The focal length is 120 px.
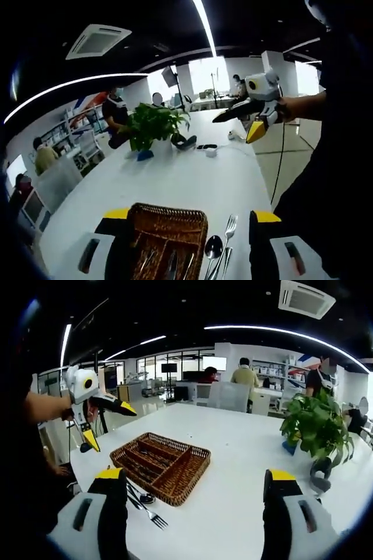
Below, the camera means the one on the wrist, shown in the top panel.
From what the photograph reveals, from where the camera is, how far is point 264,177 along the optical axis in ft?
4.472

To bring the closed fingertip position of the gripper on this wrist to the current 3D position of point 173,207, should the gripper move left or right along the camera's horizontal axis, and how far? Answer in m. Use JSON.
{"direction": "left", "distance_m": 0.065}

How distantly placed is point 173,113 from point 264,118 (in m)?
0.551

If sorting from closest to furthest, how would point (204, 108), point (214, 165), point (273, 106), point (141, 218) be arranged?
point (273, 106) → point (141, 218) → point (214, 165) → point (204, 108)

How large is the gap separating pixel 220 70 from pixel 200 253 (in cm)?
529.5

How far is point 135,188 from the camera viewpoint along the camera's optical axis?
50.7 centimetres

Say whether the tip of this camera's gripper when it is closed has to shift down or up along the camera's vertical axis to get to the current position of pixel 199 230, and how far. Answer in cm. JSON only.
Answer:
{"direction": "down", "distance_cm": 16.9}

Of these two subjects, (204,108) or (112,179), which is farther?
(204,108)

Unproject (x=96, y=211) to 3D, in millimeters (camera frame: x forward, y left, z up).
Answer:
(381, 446, -278)

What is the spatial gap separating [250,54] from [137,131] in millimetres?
5363

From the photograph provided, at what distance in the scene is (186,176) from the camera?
53.3 cm

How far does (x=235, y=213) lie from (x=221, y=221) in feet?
0.168

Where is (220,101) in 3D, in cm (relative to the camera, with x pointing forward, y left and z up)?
(286.9, -68.5, 123.7)

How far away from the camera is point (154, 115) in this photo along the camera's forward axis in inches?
23.52

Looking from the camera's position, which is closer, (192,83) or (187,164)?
(187,164)

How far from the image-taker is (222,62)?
12.795 ft

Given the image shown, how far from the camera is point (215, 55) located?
3699 millimetres

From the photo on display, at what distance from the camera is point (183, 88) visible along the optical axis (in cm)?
476.5

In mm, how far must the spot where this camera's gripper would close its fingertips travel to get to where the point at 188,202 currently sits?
305

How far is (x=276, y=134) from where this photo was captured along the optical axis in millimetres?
2221

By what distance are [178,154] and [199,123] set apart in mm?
581

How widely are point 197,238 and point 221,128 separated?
0.850m

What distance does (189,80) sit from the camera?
14.938ft

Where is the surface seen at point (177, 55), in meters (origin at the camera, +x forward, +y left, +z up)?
(3.581, 0.627, 3.628)

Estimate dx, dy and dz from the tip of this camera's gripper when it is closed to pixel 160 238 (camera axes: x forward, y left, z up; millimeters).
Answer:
(126, 82, -177)

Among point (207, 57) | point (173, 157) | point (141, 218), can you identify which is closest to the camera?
point (141, 218)

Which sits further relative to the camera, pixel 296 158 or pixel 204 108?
pixel 204 108
